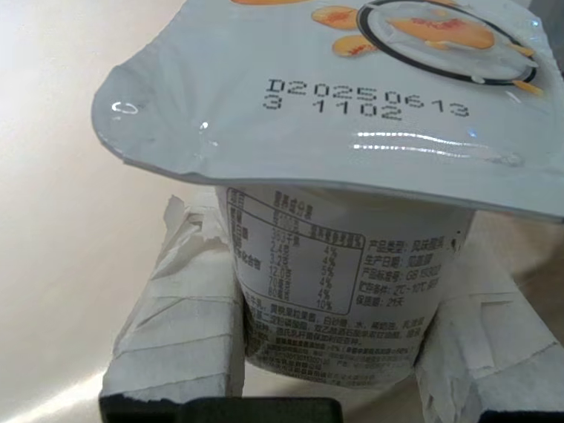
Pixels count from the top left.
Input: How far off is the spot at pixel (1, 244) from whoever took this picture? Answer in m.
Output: It's roughly 0.352 meters from the lens.
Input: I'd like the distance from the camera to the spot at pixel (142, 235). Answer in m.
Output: 0.347 meters, roughly.
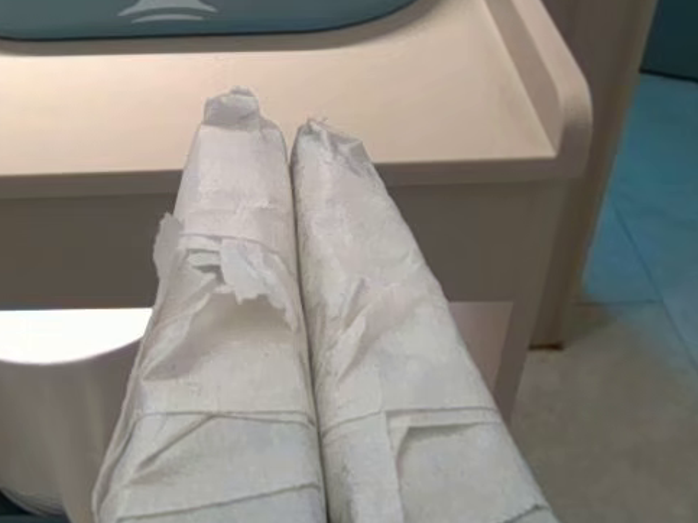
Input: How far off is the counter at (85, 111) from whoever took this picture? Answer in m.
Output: It's roughly 0.481 meters from the lens.
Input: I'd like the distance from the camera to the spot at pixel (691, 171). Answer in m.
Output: 1.839 meters, roughly.
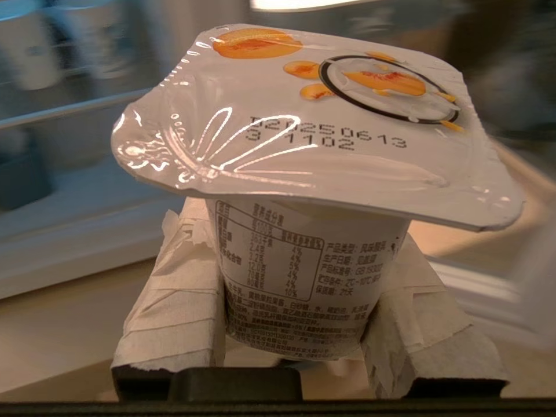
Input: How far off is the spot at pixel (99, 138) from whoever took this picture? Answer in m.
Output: It's roughly 0.590 meters from the lens.
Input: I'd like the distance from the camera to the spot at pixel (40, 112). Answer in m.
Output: 0.415 meters, roughly.
